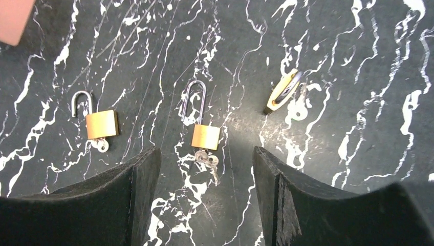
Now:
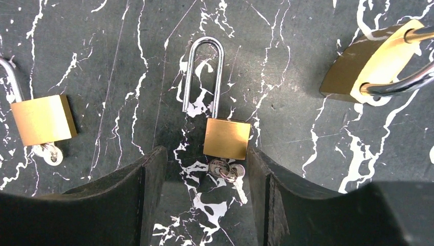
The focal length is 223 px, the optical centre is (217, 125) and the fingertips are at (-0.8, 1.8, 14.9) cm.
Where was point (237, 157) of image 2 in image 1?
[211, 148]
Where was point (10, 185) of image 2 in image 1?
[72, 167]
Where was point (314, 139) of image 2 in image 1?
[262, 140]
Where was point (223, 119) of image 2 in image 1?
[203, 125]
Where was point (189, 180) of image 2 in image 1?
[182, 166]
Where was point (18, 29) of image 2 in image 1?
[97, 77]
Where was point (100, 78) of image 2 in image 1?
[136, 102]
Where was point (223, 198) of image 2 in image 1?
[204, 180]
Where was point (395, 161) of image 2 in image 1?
[316, 156]
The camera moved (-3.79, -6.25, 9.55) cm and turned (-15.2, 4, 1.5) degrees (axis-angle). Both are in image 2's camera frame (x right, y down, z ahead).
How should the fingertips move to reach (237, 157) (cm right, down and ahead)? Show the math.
Match in image 1: (211, 148)
Lens distortion: small
With the camera's turn undone = (211, 148) rotated by (15.2, -4, -1.5) degrees = (195, 89)
Disparity in y = 89 − 157 = -68 px
Pixels from centre = 89 − 125 = -36 px
Depth = (focal length × move down − pixels from centre × move ahead) / disparity = (223 × (-6.25) − (-36) × 9.55) / (-68) = (-1393.75 − (-343.8)) / (-68) = -1049.95 / (-68) = 15.4 cm
Right of the camera = (x − centre x) × depth / focal length = (237 − 217) × 15.4 / 223 = 1.4 cm
Down from the camera = (y − centre y) × depth / focal length = (157 − 125) × 15.4 / 223 = 2.2 cm
Offset = (right, down, depth) − fingertips = (1.4, 2.2, 15.4) − (-0.8, 1.8, 14.9) = (2.2, 0.4, 0.5) cm
Between the fingers? maybe
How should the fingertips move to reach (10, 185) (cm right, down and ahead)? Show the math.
Match in image 1: (72, 167)
Lens distortion: small
With the camera's turn undone = (72, 167) rotated by (15.2, -4, -1.5) degrees = (52, 112)
Disparity in y = 112 − 185 = -73 px
Pixels from centre = 112 − 125 = -13 px
Depth = (focal length × move down − pixels from centre × move ahead) / disparity = (223 × (-6.25) − (-13) × 9.55) / (-73) = (-1393.75 − (-124.15)) / (-73) = -1269.6 / (-73) = 17.4 cm
Right of the camera ≈ -16.4 cm
Down from the camera ≈ 4.8 cm
Offset = (right, down, depth) − fingertips = (-16.4, 4.8, 17.4) − (-0.8, 1.8, 14.9) = (-15.6, 3.0, 2.5) cm
Between the fingers? no
